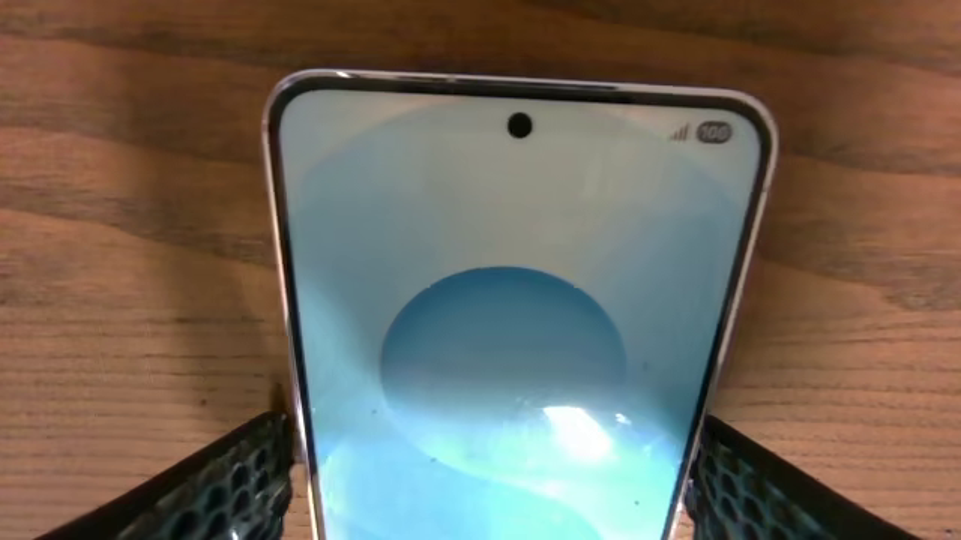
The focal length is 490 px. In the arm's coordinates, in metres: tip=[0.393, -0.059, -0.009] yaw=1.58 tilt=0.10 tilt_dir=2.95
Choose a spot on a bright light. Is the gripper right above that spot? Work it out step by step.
Bright light: pixel (581, 437)
Spot straight below the gripper: (479, 443)
Gap right in the picture: about 0.018 m
Gap up in the picture: about 0.009 m
Picture right, in the arm's axes = (cos(yaw), sin(yaw)) = (cos(1.58), sin(1.58)) = (-0.009, 1.000)
Picture up, in the arm's axes = (-sin(yaw), cos(yaw)) = (-1.000, -0.009)
Move = gap right * picture right + gap up * picture up = 0.018 * (-0.009, 1.000) + 0.009 * (-1.000, -0.009) = (-0.009, 0.018) m
New position = tip + move = (0.393, -0.059) + (-0.009, 0.018) = (0.384, -0.041) m
Distance to move = sqrt((-0.009)^2 + 0.018^2) = 0.02012 m
Lined up (within 0.02 m)? 0.02012 >= 0.02, so no
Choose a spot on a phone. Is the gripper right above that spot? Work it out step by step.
Phone: pixel (518, 215)
Spot straight below the gripper: (479, 443)
Gap right in the picture: about 0.005 m
Gap up in the picture: about 0.048 m
Picture right, in the arm's axes = (cos(yaw), sin(yaw)) = (cos(1.58), sin(1.58)) = (-0.009, 1.000)
Picture up, in the arm's axes = (-sin(yaw), cos(yaw)) = (-1.000, -0.009)
Move = gap right * picture right + gap up * picture up = 0.005 * (-0.009, 1.000) + 0.048 * (-1.000, -0.009) = (-0.048, 0.005) m
New position = tip + move = (0.393, -0.059) + (-0.048, 0.005) = (0.345, -0.054) m
Distance to move = sqrt((-0.048)^2 + 0.005^2) = 0.048 m
Lined up (within 0.02 m)? 0.048 >= 0.02, so no
